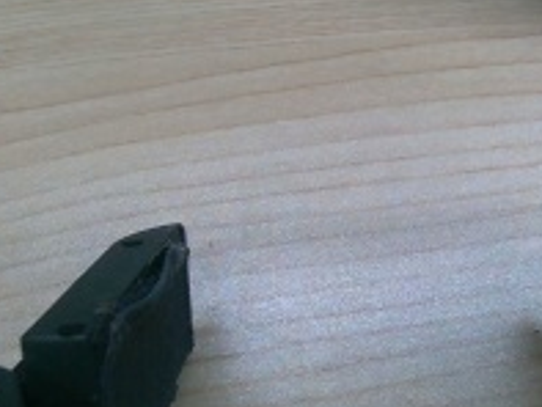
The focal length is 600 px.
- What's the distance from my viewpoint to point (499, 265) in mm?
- 110mm or so.
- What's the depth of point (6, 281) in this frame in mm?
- Approximately 115mm.
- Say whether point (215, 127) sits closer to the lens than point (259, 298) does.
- No
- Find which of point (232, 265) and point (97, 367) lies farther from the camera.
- That's point (232, 265).
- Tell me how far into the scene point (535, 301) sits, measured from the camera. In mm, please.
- It's 105mm away.
